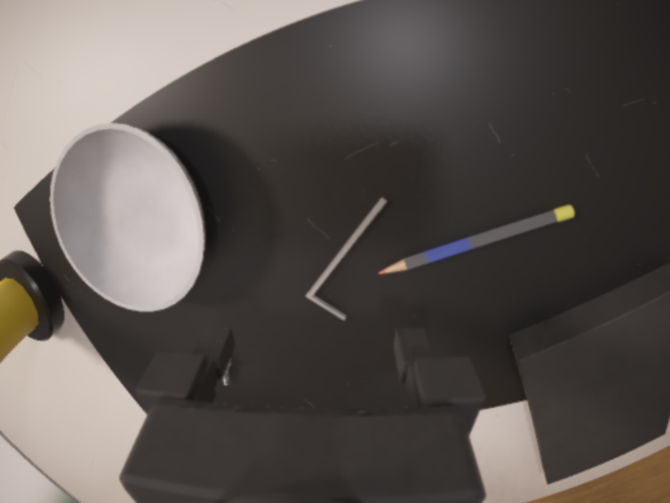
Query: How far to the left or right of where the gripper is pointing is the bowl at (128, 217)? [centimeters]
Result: Left: 12.4 centimeters
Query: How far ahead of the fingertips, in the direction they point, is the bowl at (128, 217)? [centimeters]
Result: ~8.3 centimeters
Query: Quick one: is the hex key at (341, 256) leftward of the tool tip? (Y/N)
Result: N
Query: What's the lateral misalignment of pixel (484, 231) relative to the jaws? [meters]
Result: Right: 0.090 meters
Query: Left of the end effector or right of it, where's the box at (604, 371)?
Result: Right
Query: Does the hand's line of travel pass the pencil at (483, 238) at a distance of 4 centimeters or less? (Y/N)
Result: N
